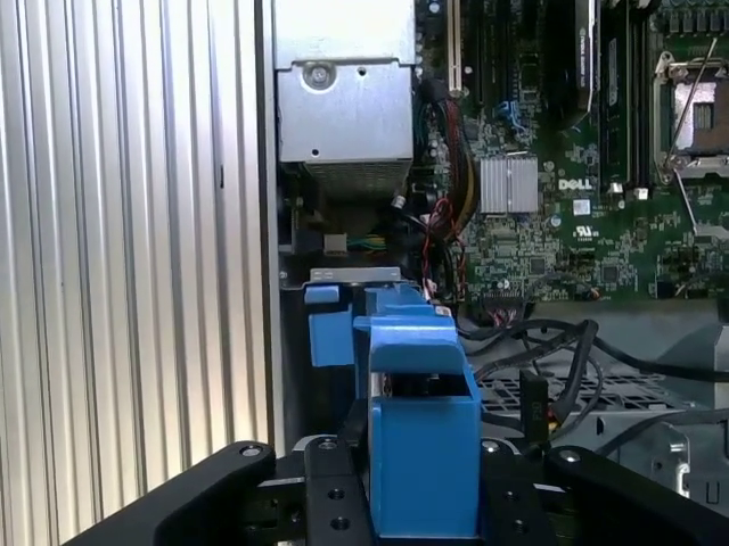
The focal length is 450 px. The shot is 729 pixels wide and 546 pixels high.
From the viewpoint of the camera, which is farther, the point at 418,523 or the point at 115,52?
the point at 115,52

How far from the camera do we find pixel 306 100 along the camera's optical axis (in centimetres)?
20.8

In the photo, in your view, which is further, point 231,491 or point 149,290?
point 149,290

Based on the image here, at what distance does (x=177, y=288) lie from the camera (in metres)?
0.37

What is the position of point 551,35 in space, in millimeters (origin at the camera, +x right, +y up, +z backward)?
(138, 179, -328)

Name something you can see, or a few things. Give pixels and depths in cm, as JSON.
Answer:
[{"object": "blue carrier", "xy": [422, 421], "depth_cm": 9.8}]

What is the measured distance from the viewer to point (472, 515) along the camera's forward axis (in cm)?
9.6

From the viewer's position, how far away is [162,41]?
14.34 inches

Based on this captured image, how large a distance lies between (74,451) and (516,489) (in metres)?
0.40

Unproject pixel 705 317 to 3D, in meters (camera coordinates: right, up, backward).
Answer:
(0.282, -0.032, -0.368)

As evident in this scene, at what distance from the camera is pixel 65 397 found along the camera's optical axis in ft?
1.20

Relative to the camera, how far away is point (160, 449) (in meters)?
0.37

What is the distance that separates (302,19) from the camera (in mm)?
205

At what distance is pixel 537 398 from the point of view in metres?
0.16

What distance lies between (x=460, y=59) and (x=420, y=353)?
0.31m

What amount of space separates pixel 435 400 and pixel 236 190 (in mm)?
310

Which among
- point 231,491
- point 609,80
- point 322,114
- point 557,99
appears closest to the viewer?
point 231,491

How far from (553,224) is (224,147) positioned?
268 mm
